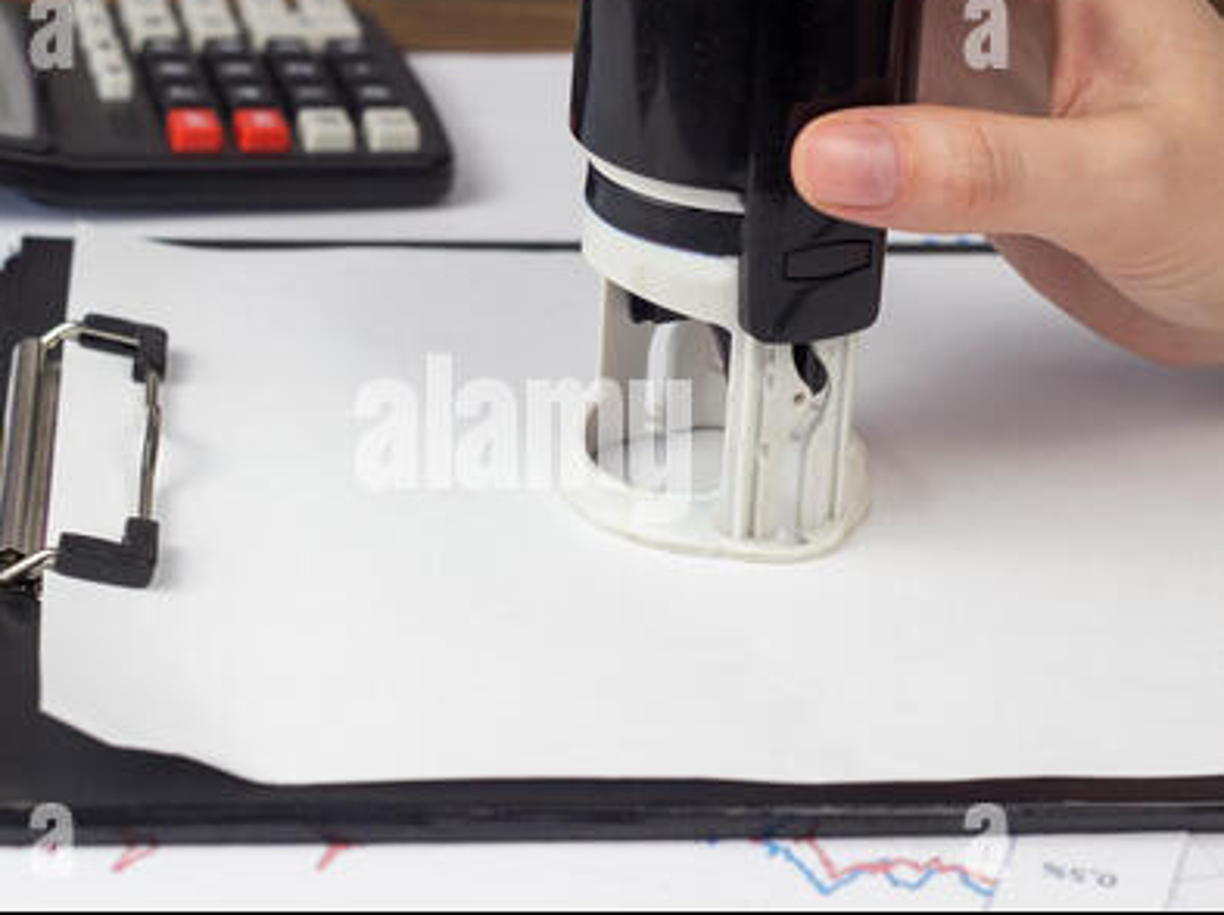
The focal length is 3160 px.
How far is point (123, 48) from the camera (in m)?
0.74
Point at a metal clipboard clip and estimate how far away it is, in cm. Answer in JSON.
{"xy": [35, 462], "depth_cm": 55.2}
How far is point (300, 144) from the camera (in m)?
0.70
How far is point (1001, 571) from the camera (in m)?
0.55
